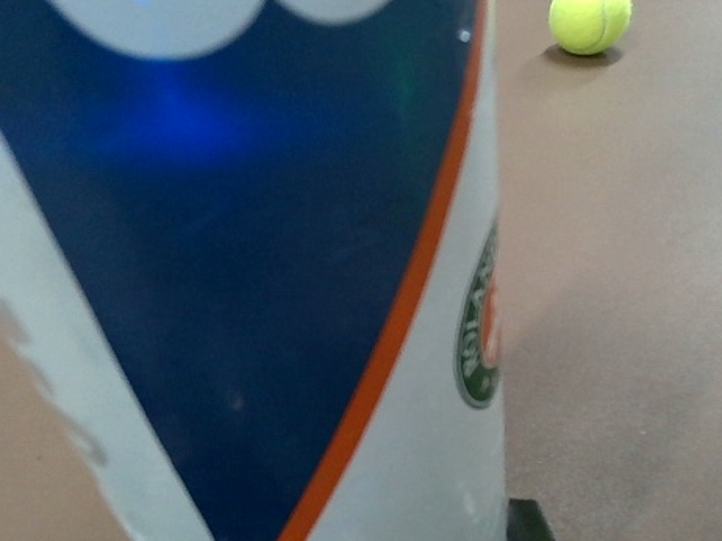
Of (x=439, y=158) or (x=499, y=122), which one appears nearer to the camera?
(x=439, y=158)

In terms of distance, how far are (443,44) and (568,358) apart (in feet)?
0.728

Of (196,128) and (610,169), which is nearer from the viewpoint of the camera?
(196,128)

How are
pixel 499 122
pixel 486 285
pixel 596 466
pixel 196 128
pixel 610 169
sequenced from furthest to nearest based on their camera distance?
pixel 499 122 → pixel 610 169 → pixel 596 466 → pixel 486 285 → pixel 196 128

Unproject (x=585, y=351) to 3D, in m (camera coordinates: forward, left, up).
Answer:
(0.267, -0.102, -0.037)

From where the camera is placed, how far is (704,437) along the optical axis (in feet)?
0.736

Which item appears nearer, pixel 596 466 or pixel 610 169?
pixel 596 466

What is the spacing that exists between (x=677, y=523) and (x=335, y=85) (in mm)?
204

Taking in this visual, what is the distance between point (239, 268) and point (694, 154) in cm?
41.3

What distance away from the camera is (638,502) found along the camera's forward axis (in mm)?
205

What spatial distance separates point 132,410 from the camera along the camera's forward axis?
0.079 meters

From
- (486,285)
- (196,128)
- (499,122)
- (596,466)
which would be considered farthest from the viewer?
(499,122)

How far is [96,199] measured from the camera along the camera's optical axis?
0.066 metres

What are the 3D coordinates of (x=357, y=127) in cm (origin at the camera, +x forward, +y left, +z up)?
(6.8, 0.0, 1.6)

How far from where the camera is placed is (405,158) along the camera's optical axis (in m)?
0.072

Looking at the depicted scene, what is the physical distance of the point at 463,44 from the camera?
0.236ft

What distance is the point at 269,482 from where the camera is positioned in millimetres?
86

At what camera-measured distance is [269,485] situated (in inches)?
3.39

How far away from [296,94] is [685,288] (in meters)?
0.287

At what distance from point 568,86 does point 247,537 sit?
49.3 centimetres

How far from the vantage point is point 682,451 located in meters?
0.220

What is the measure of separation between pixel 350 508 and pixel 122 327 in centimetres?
4.3

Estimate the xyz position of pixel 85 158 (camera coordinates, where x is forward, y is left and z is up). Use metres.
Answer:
(0.064, 0.028, 0.011)
